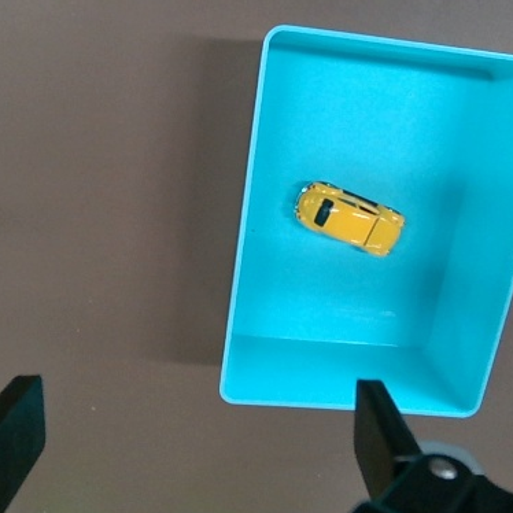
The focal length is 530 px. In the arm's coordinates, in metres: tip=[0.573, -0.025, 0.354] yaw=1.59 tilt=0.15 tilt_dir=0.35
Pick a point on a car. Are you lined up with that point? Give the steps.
Car: pixel (332, 210)
Where the gripper would land: (205, 166)
Error right in the picture ≈ 0.117 m
Error up in the picture ≈ -0.037 m
Picture right, in the arm's axes = (cos(yaw), sin(yaw)) = (cos(1.59), sin(1.59)) = (-0.019, 1.000)
Picture up, in the arm's axes = (-sin(yaw), cos(yaw)) = (-1.000, -0.019)
Move = error right · picture right + error up · picture up = 0.117 · (-0.019, 1.000) + (-0.037) · (-1.000, -0.019) = (0.035, 0.118) m
Goal = tip + move = (0.573, -0.025) + (0.035, 0.118) = (0.608, 0.093) m
Distance to move = √(0.035² + 0.118²) = 0.123 m
Lined up (within 0.02 m)? 0.123 ≥ 0.02, so no
